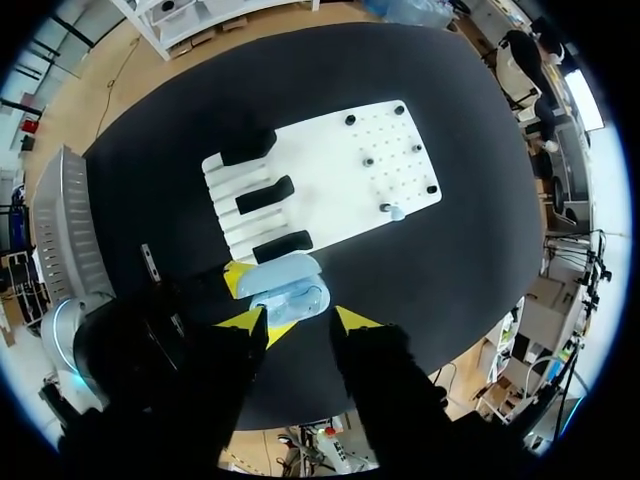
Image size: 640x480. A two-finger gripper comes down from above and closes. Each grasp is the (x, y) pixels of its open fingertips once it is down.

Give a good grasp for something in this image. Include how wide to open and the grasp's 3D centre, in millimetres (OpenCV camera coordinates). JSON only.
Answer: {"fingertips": [[260, 180], [273, 214]], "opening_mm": 43, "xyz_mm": [-46, -41, 237]}

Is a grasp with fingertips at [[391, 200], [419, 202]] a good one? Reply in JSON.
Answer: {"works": false, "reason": "finger_hits_object"}

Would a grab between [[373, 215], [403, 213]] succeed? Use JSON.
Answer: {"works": true}

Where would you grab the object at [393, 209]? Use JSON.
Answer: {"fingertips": [[382, 197], [394, 225]]}

